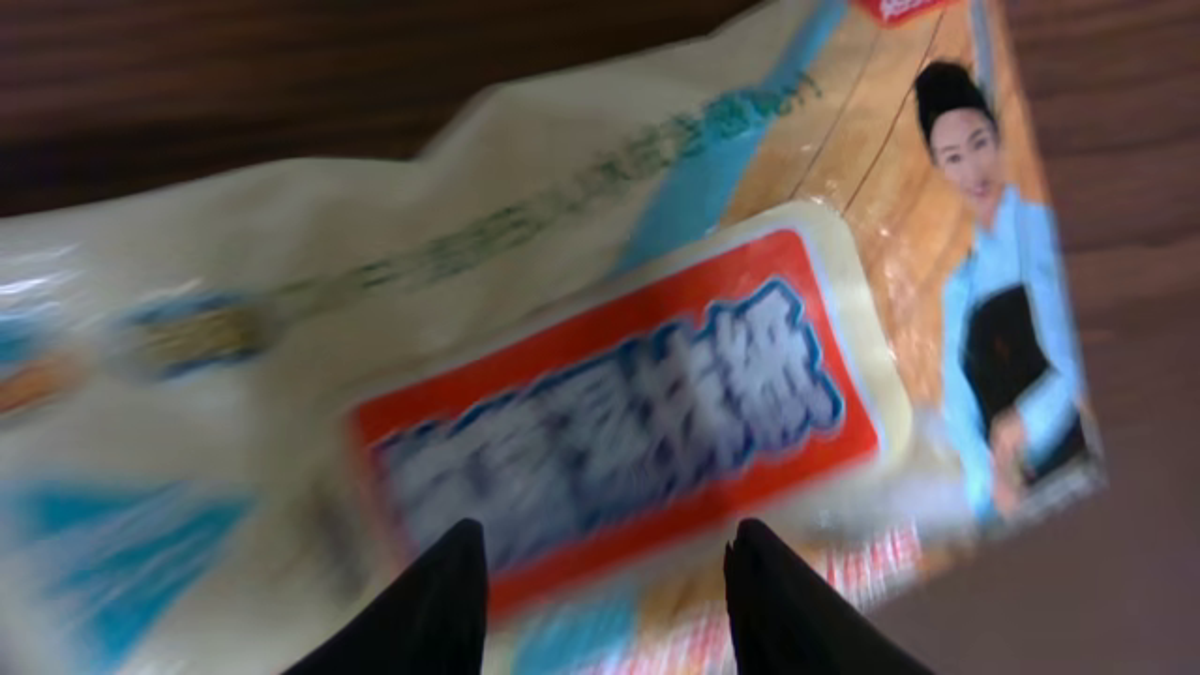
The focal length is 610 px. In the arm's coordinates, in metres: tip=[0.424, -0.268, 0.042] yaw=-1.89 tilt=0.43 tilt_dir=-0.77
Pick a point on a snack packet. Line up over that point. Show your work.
Snack packet: pixel (619, 375)
Where the gripper would land: (588, 534)
Error right in the picture ≈ 0.006 m
Error up in the picture ≈ 0.026 m
Picture right, in the arm's axes = (cos(yaw), sin(yaw)) = (cos(-1.89), sin(-1.89)) = (-0.314, -0.949)
Picture up, in the arm's axes = (-sin(yaw), cos(yaw)) = (0.949, -0.314)
Move = error right * picture right + error up * picture up = 0.006 * (-0.314, -0.949) + 0.026 * (0.949, -0.314) = (0.023, -0.014) m
New position = tip + move = (0.424, -0.268) + (0.023, -0.014) = (0.447, -0.282) m
Length of the move = sqrt(0.023^2 + (-0.014)^2) = 0.027 m
Lined up before the move (within 0.02 m)? 0.027 >= 0.02, so no
